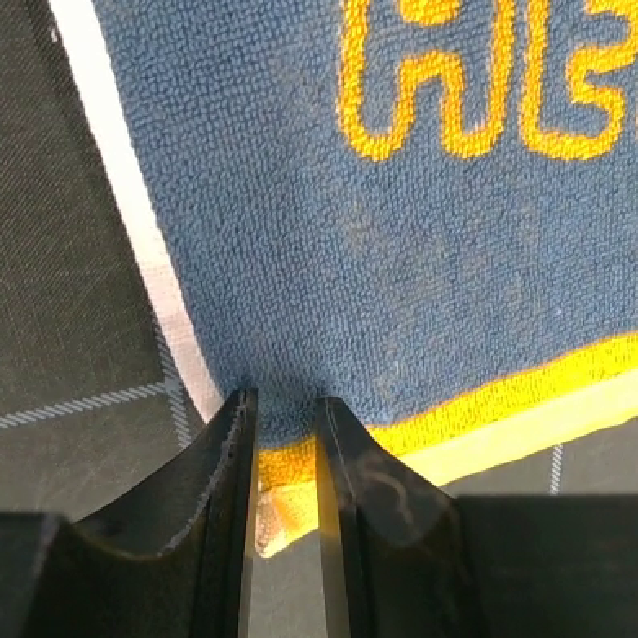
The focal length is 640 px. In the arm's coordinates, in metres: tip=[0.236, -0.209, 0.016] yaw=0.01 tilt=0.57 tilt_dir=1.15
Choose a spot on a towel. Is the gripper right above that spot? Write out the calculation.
Towel: pixel (485, 190)
Where the gripper would land: (285, 411)
Gap right in the image ≈ 0.044 m
Gap up in the image ≈ 0.050 m
Image right, in the arm's axes = (cos(yaw), sin(yaw)) = (cos(0.01), sin(0.01)) = (1.000, 0.010)
Image up, in the arm's axes = (-sin(yaw), cos(yaw)) = (-0.010, 1.000)
Move = gap right · image right + gap up · image up = 0.044 · (1.000, 0.010) + 0.050 · (-0.010, 1.000) = (0.043, 0.050) m
New position = tip + move = (0.236, -0.209) + (0.043, 0.050) = (0.279, -0.159) m
Length of the move = √(0.043² + 0.050²) = 0.066 m
Lined up (within 0.02 m)? 0.066 ≥ 0.02, so no
